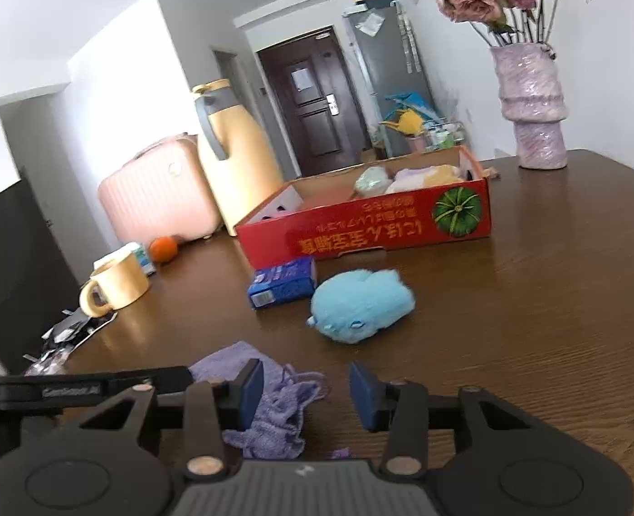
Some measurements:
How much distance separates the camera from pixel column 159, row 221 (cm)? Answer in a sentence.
It's roughly 72.0 centimeters from the lens.
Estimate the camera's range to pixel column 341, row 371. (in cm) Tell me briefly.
Estimated at 24.8 centimeters.
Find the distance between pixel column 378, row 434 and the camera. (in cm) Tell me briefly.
Around 18.7 centimeters.
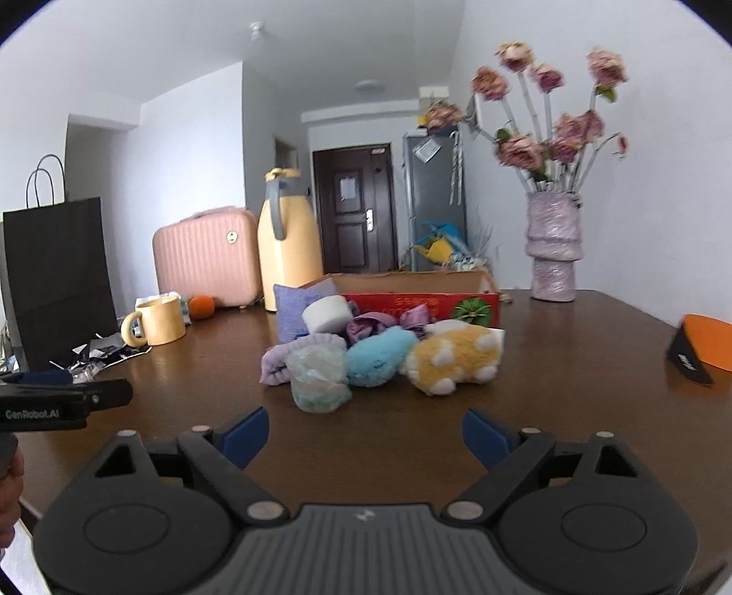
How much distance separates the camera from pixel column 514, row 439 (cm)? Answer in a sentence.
It's roughly 10.3 centimeters from the lens.
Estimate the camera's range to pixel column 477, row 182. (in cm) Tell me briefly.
Estimated at 241.8 centimeters.
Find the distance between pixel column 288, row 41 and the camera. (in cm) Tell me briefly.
Around 214.3 centimeters.
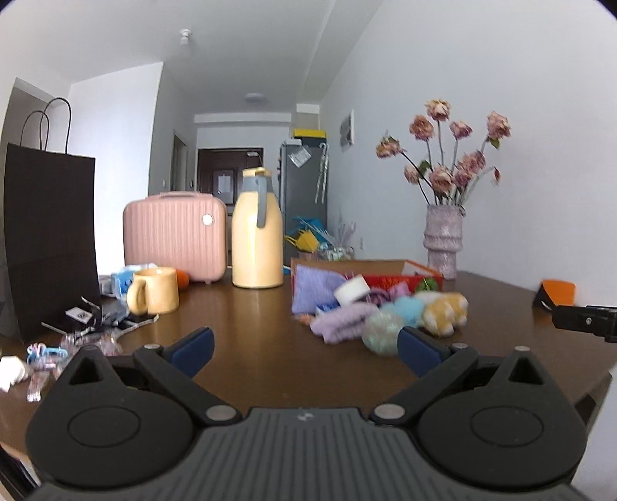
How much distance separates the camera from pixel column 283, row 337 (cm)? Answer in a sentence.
It's roughly 43.8 centimeters from the lens.
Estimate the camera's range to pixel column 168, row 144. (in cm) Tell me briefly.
Estimated at 312.8 centimeters.
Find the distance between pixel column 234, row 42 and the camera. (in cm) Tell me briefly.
Around 224.5 centimeters.
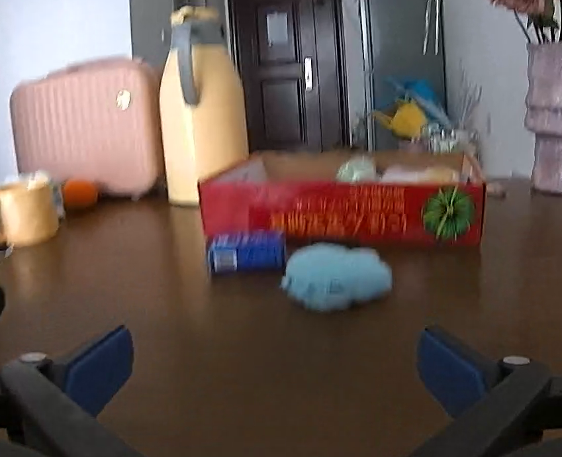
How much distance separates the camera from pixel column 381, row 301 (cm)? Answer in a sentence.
It's roughly 40.4 centimeters from the lens.
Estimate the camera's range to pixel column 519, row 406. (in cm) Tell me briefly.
Estimated at 7.8 centimeters.
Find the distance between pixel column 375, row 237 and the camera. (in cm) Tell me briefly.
Around 53.7 centimeters.
